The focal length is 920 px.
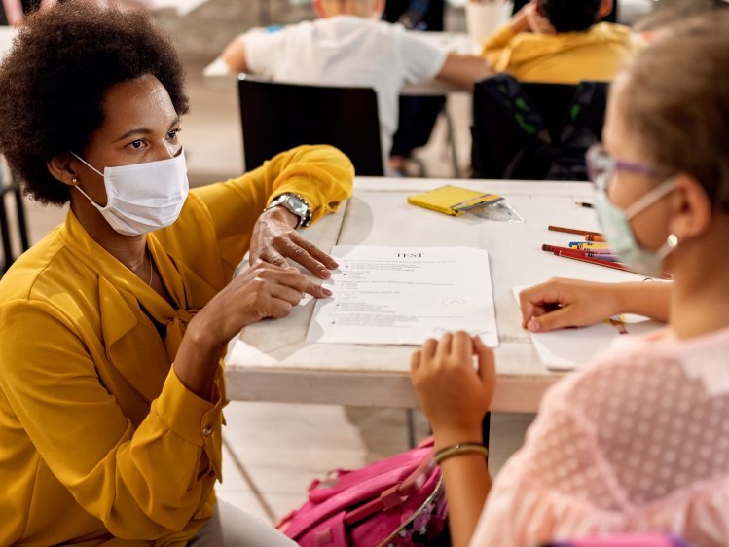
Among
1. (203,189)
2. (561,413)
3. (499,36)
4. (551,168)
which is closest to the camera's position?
(561,413)

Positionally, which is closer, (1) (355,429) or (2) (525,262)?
(2) (525,262)

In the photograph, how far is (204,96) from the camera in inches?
223

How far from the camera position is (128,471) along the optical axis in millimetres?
1053

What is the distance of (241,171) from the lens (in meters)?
4.29

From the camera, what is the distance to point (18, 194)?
301 cm

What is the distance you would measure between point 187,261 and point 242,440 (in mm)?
909

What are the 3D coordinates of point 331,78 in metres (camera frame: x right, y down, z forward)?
(-0.09, -0.55, 2.61)

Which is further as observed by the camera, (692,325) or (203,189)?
(203,189)

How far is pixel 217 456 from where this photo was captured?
120cm

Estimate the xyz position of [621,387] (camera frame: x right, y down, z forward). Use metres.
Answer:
(0.18, 0.08, 0.67)

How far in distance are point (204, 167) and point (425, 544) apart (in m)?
3.31

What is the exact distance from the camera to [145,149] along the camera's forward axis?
4.17 feet

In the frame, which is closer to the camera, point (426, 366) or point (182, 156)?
point (426, 366)

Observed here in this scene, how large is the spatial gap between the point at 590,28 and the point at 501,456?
1.31 meters

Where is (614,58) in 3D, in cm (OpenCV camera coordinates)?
(67, -57, 247)

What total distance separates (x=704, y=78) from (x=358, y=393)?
483 mm

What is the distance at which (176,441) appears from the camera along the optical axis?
1056 mm

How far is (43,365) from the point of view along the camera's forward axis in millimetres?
1079

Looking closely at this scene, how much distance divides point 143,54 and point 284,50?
1.44m

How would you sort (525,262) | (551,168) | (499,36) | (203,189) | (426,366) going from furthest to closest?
(499,36) > (551,168) > (203,189) > (525,262) > (426,366)

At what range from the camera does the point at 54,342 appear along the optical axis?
1094 millimetres

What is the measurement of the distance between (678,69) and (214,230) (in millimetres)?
959
